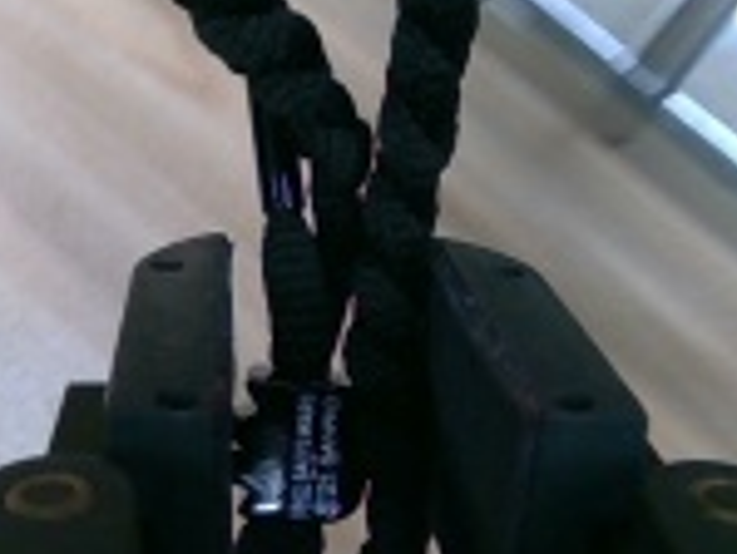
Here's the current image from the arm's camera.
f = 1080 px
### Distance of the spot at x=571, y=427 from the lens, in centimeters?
7.4 cm

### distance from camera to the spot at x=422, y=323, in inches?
3.8 in

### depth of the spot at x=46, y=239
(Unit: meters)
0.168 m

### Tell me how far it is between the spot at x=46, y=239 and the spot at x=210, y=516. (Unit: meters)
0.105 m

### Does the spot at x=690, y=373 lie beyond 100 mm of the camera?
yes

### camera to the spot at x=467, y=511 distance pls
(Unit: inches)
3.4 in

